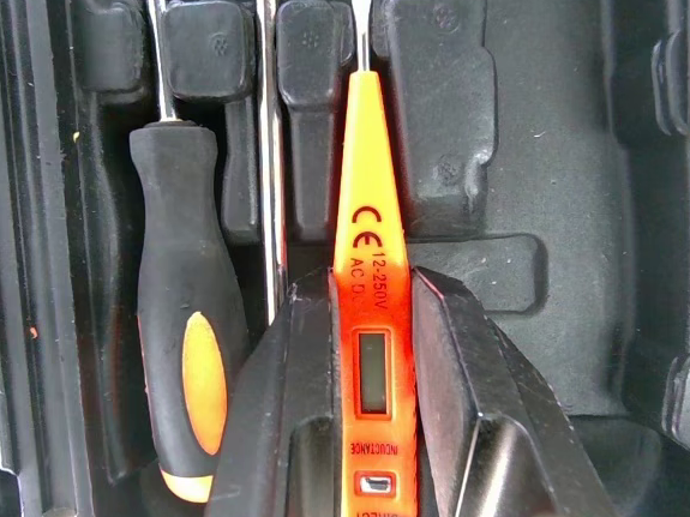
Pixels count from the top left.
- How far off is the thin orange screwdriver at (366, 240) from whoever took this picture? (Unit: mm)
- It's 92 mm away.
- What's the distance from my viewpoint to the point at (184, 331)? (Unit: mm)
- It's 94 mm away.
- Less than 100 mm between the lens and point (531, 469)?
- yep
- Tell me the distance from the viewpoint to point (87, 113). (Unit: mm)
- About 96 mm from the camera.
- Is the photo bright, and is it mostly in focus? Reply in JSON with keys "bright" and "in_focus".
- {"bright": true, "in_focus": true}
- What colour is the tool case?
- The tool case is black.
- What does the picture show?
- A gripper's dark jaws are around an orange voltage tester in a black moulded tool case, with a black-and-orange handled tool beside it.
